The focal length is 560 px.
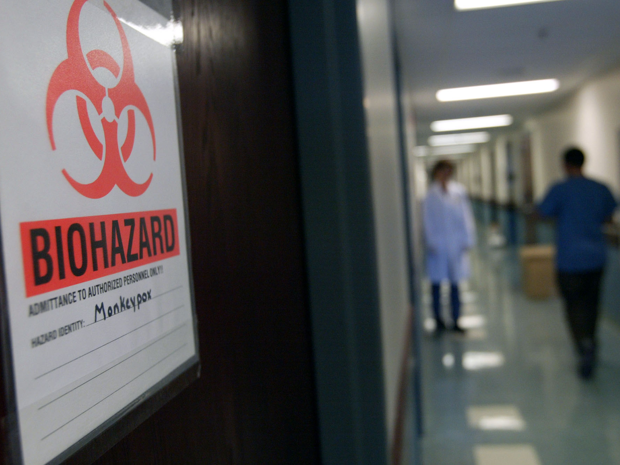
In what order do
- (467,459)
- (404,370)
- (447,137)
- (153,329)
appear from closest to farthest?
(153,329), (404,370), (467,459), (447,137)

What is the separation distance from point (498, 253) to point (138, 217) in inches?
465

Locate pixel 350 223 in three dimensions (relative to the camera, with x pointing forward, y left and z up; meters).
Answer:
(1.04, -0.07, 0.02)

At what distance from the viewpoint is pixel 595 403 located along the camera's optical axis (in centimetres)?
351

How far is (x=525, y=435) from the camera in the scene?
10.2ft

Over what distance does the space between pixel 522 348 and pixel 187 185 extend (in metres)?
4.71

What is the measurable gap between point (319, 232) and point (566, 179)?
3441mm

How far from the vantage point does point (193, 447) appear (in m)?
0.57

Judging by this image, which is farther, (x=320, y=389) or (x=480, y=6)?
(x=480, y=6)

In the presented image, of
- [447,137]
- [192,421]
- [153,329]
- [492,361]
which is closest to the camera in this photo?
[153,329]

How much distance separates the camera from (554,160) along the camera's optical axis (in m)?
8.11

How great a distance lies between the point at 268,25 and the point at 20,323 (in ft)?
2.34

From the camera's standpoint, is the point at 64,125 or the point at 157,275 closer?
the point at 64,125

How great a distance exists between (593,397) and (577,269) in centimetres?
85

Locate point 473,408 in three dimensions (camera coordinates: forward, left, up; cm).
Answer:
(356, -103, -111)

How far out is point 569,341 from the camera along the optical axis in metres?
4.85

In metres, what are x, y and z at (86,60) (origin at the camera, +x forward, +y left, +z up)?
(0.40, 0.16, 0.12)

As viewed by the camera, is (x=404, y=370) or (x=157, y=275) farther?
(x=404, y=370)

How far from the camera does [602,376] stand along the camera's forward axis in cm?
398

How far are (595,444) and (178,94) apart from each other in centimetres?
319

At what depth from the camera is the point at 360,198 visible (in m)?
1.05

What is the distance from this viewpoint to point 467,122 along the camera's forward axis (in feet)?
30.0

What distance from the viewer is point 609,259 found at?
5439 mm
